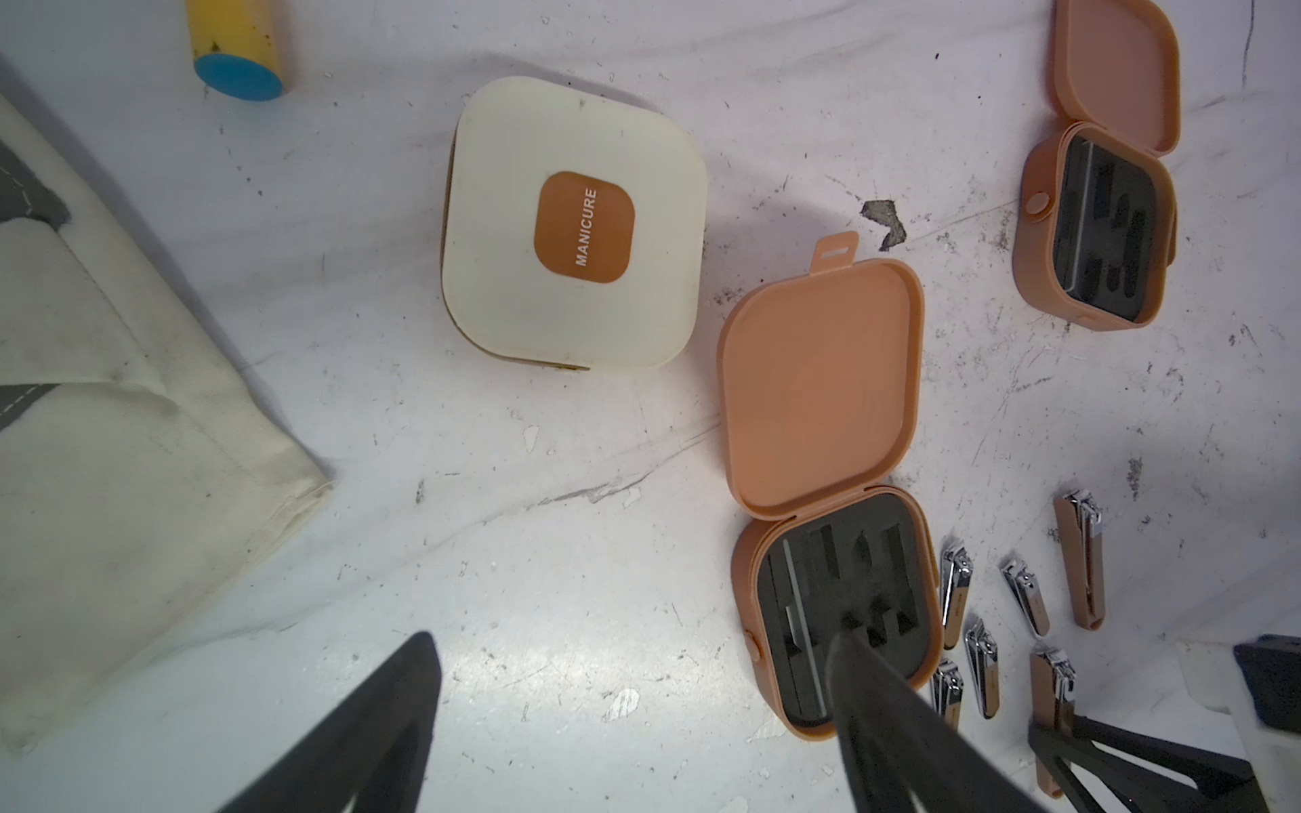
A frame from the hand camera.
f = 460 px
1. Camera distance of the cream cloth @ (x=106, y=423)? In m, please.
Estimated at 0.166 m.
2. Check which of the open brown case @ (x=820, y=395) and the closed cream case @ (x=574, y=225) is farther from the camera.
The open brown case.
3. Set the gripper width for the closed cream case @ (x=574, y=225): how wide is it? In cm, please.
roughly 10.6 cm
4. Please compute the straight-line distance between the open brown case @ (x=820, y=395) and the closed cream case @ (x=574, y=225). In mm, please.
Close to 136 mm.
